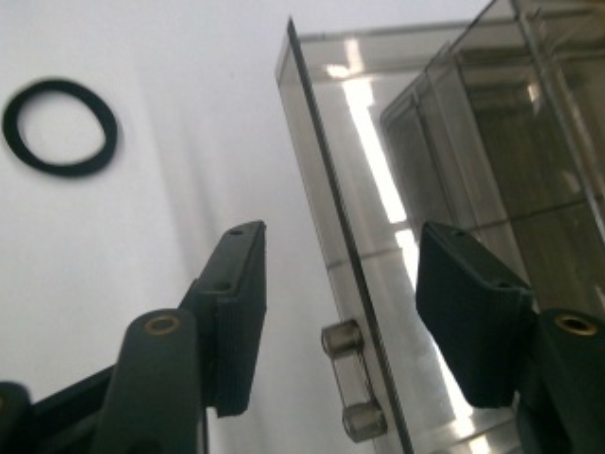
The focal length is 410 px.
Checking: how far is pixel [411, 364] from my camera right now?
0.216 m
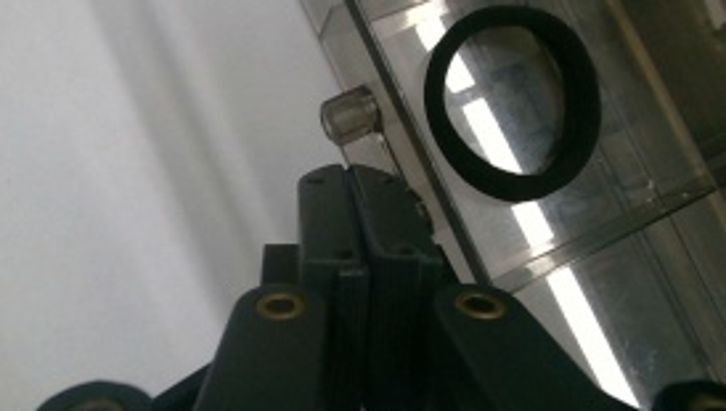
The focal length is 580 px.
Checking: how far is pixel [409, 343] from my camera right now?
0.081 m
